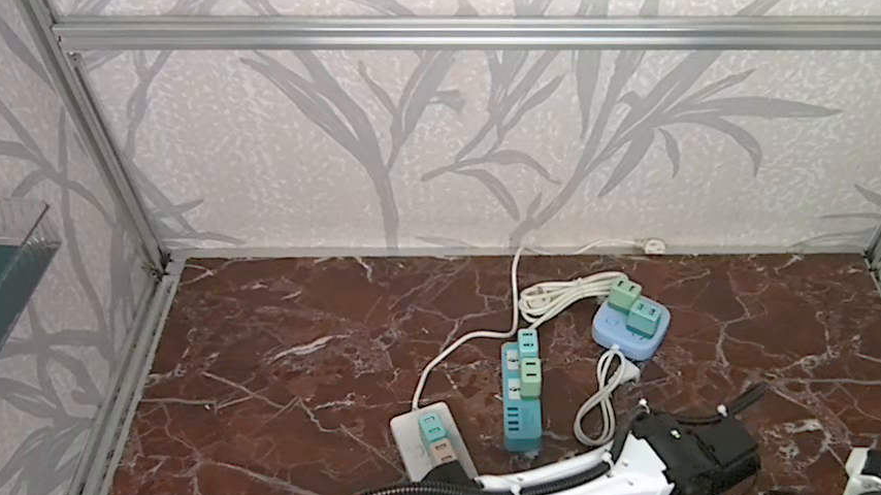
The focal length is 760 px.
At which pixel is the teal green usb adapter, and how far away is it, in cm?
(643, 316), 107.5 cm
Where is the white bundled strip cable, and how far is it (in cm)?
(537, 299), 115.4 cm
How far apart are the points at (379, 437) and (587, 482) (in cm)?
47.6
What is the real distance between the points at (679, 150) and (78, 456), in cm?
97.9
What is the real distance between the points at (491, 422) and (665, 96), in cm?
52.1
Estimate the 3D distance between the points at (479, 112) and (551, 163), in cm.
14.5
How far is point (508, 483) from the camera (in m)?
0.60
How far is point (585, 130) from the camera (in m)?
1.12
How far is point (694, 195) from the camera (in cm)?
121.7
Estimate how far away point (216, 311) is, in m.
1.18
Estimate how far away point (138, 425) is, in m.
1.05
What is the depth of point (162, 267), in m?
1.27
